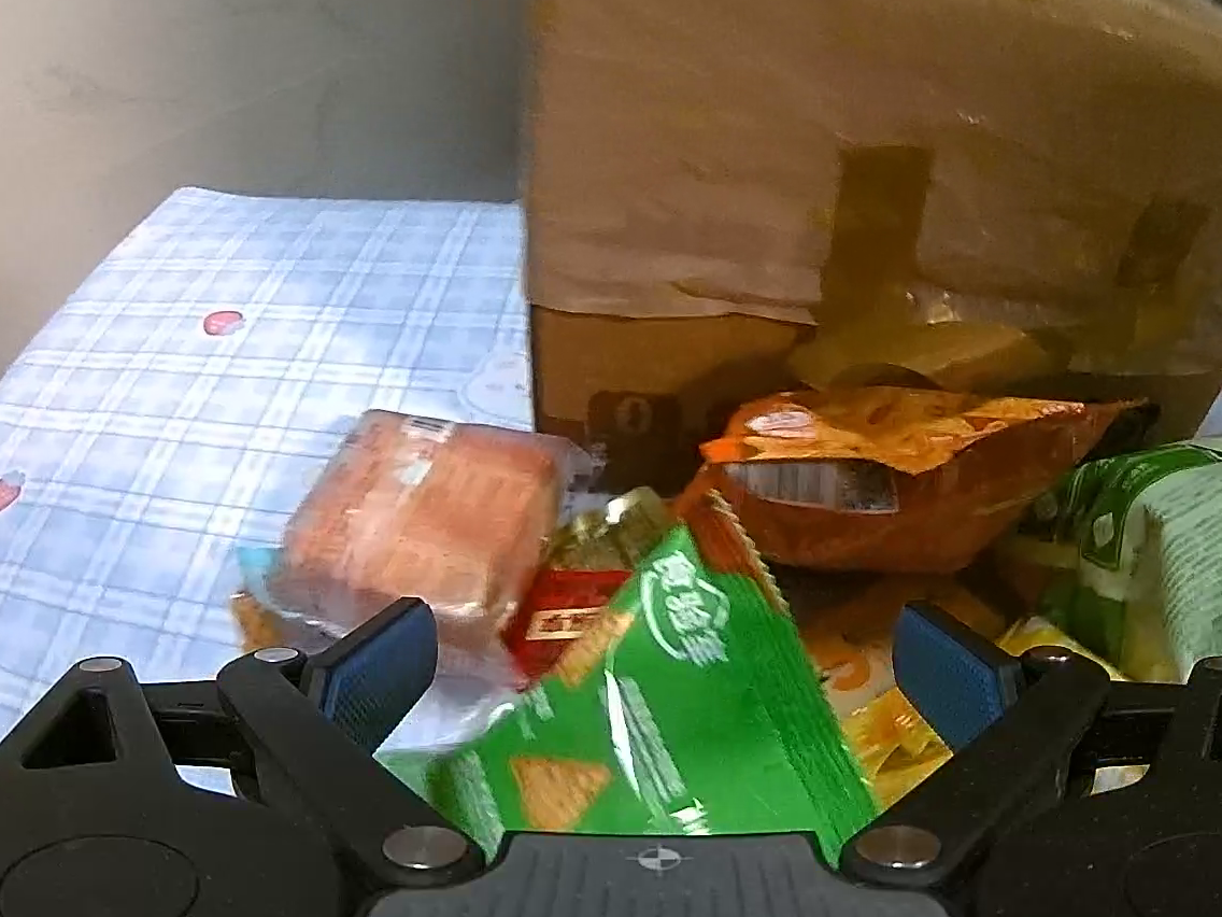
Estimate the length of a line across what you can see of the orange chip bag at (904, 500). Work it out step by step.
Real size: about 6.0 cm
Endpoints: (902, 570), (908, 388)
Size in the image = sqrt((908 - 902)^2 + (570 - 388)^2) = 182 px
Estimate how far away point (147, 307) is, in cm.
41.5
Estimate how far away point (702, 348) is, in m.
0.284
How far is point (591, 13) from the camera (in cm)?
20.5
